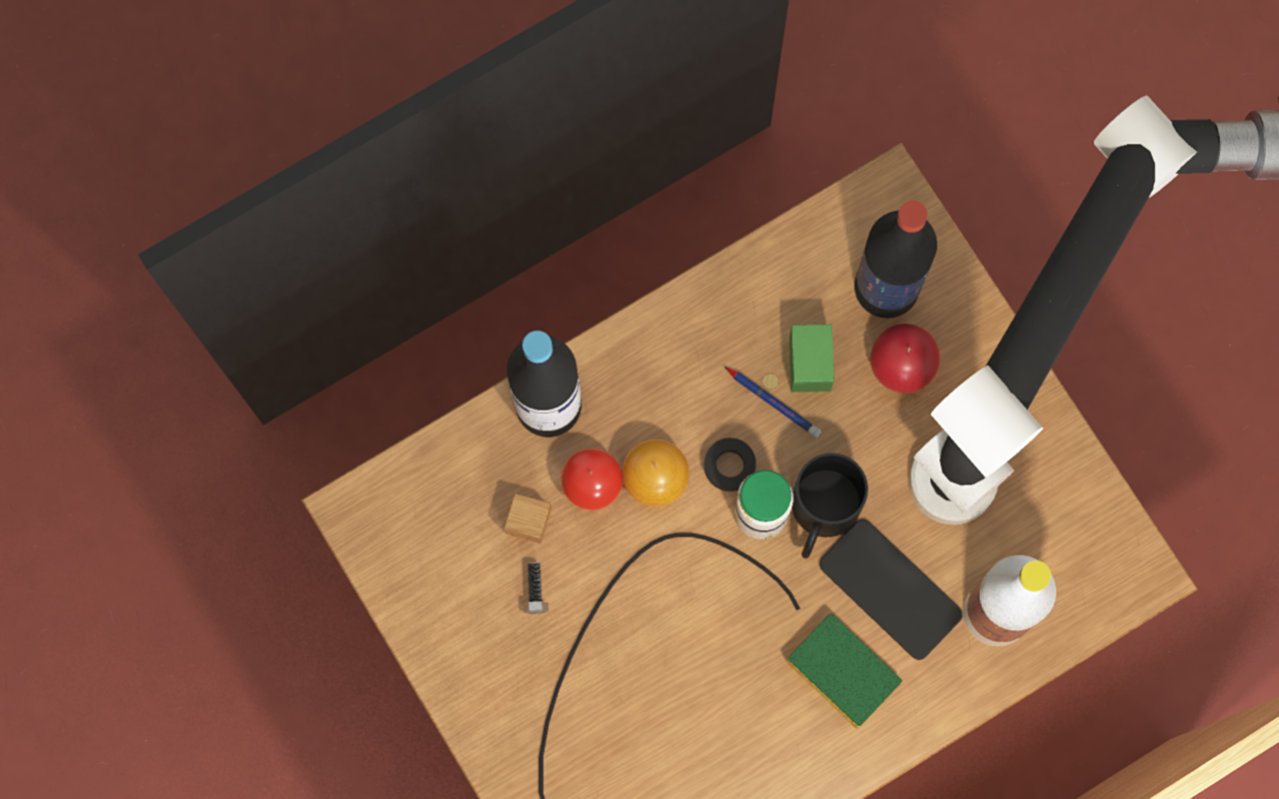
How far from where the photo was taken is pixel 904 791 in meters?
3.439

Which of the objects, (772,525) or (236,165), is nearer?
(772,525)

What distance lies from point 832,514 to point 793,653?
171mm

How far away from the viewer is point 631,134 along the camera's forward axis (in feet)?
10.777

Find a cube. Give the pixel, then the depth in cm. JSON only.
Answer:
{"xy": [528, 518], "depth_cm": 285.8}

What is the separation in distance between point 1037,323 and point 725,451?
19.17 inches

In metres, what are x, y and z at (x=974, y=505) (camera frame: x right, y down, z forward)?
(0.377, 0.120, 2.866)

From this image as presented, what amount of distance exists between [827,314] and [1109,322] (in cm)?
76.5

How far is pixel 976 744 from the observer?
3452 millimetres

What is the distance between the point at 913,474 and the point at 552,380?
0.448 m

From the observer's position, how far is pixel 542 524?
2.857m

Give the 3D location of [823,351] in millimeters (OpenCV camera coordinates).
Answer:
(208, -55, 2881)

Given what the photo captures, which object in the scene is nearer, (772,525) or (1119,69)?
(772,525)

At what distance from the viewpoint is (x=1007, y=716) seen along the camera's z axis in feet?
11.350

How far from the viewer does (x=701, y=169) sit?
11.885 feet

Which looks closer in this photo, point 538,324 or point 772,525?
point 772,525

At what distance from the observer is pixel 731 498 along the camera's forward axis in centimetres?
290.4

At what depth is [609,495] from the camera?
2855 millimetres

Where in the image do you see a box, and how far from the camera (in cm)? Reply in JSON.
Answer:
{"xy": [811, 358], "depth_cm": 287.9}
